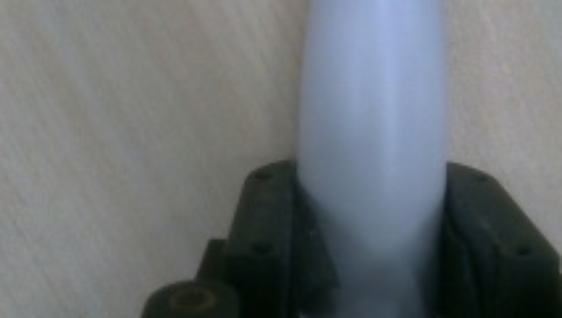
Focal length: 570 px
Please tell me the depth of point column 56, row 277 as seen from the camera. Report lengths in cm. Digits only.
11.6
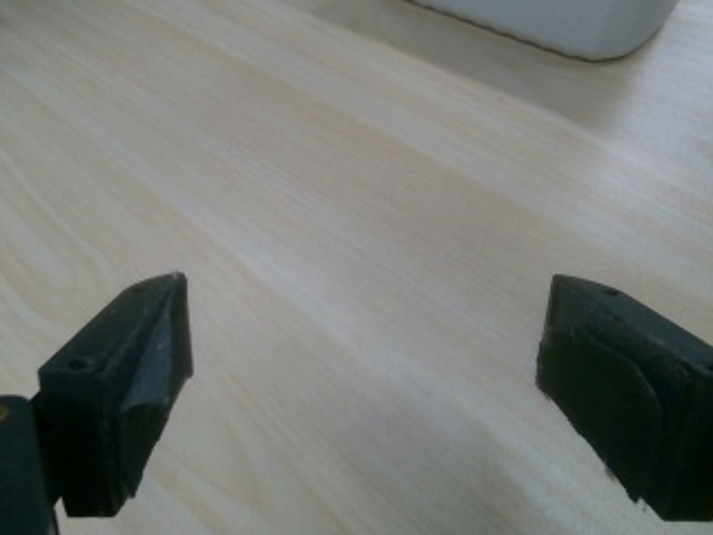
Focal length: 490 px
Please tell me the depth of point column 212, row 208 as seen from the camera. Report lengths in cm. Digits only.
18.1
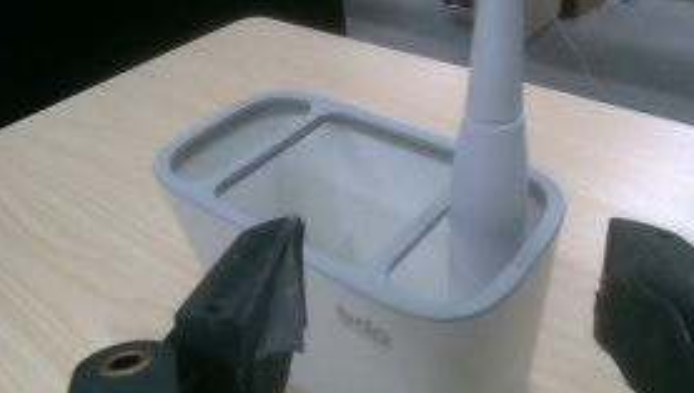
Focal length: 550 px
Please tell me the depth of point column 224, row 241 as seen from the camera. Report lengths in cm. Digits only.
19.9
